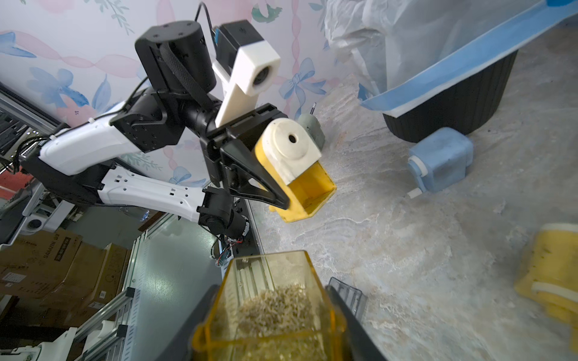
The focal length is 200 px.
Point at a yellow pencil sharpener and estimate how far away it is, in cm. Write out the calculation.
Pixel: (287, 153)
Edges: (269, 123), (311, 216)
Apparent span = sqrt((311 - 269)^2 + (216 - 123)^2) = 102 px
Real span ≈ 8.8 cm
Depth = focal length * real span / apparent span = 200 * 8.8 / 102 = 17.3 cm
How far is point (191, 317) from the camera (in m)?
0.068
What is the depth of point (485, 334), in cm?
24.3
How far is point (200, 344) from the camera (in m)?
0.061
